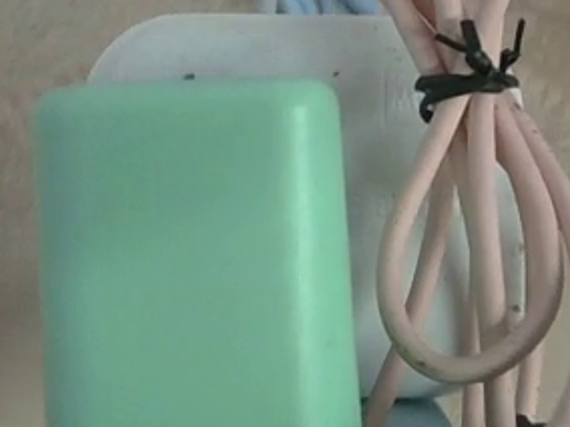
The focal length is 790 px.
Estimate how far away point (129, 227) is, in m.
0.07
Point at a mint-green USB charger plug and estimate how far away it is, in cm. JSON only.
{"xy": [203, 413], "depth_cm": 6.7}
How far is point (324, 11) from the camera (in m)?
0.32
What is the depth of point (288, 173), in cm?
6.8
